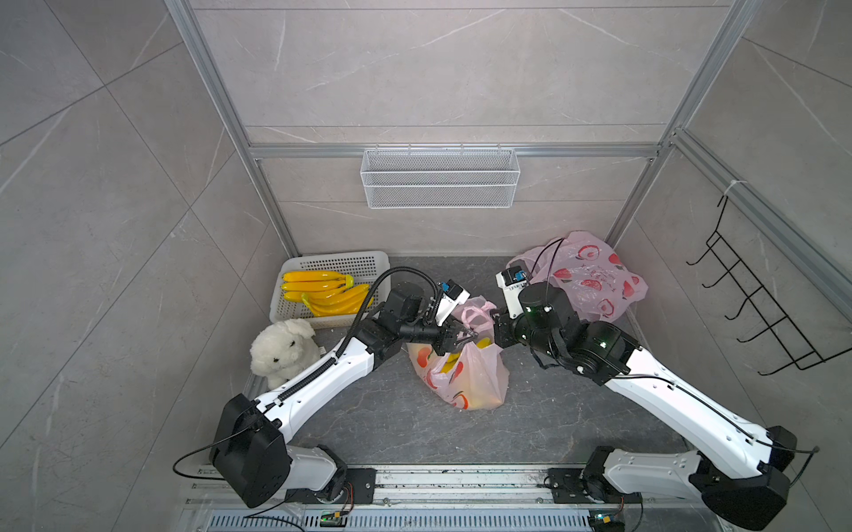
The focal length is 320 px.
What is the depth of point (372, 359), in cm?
54.9
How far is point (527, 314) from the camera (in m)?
0.509
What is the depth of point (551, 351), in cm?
51.5
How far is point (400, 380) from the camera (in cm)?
92.2
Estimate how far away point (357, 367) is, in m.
0.520
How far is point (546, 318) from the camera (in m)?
0.495
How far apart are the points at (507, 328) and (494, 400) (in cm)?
27.2
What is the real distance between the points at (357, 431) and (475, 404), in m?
0.314
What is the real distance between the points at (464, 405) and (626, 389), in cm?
44.2
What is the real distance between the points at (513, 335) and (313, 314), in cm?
63.9
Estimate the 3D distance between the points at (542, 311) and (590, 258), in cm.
69.8
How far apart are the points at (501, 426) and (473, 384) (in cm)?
17.4
